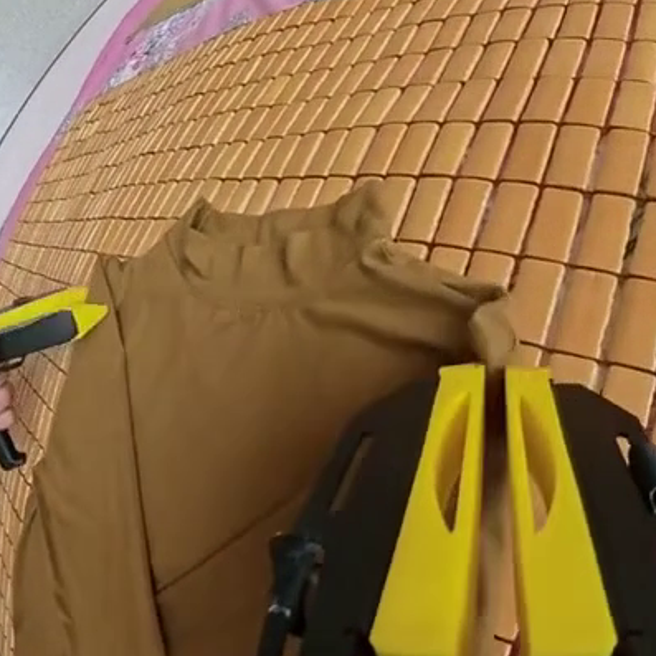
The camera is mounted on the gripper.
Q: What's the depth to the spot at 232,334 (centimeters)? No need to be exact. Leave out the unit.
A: 29
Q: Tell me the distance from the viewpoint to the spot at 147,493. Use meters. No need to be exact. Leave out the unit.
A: 0.30
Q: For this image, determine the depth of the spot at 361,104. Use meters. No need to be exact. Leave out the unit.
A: 0.32
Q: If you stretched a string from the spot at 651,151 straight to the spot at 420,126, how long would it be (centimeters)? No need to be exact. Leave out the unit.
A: 14
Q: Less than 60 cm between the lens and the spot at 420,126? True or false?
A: True
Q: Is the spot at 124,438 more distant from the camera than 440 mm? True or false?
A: False
